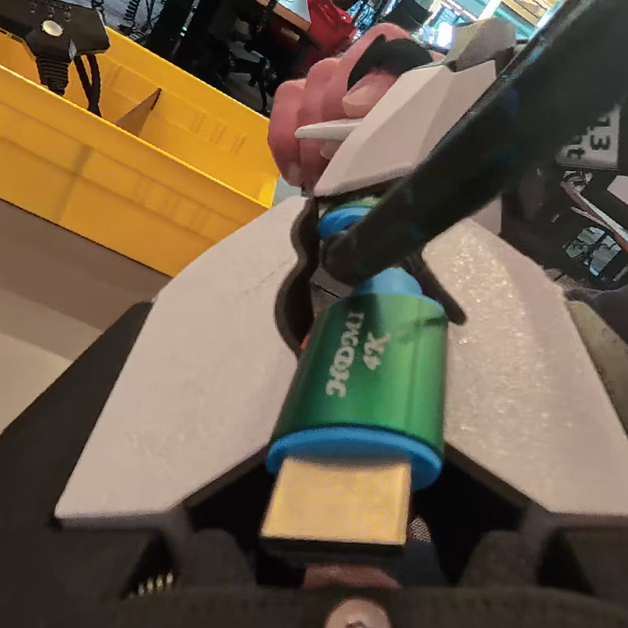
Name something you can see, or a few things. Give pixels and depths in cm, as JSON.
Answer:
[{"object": "green HDMI plug", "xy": [362, 381], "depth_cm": 6.6}]

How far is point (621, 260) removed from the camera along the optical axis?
2691 mm

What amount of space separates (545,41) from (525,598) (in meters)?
0.054

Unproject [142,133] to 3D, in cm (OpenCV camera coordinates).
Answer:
(-17.6, -19.6, 58.6)

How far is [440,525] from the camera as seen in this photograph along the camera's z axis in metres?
0.078

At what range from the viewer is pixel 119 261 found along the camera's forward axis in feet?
1.497

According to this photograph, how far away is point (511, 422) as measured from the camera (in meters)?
0.073

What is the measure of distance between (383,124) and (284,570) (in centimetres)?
10.9

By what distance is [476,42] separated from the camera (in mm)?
168

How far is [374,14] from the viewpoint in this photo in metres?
2.853

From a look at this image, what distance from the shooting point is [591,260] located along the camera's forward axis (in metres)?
3.102

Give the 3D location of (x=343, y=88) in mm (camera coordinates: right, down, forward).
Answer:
(13, -92, 214)

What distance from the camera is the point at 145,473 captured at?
72 millimetres
